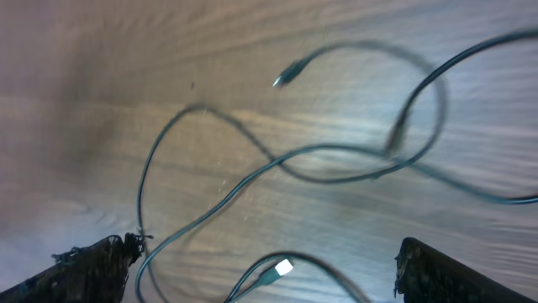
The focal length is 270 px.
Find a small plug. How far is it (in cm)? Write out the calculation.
Location: (294, 70)
Edges: (274, 86), (304, 61)
Size in pixels = √((304 - 274)² + (86 - 61)²) = 39 px
Actual size ≈ 3.9 cm
Distance = focal length × actual size / size in pixels = 270 × 3.9 / 39 = 27.0 cm
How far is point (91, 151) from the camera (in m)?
0.419
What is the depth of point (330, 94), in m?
0.268
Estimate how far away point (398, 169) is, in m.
0.245
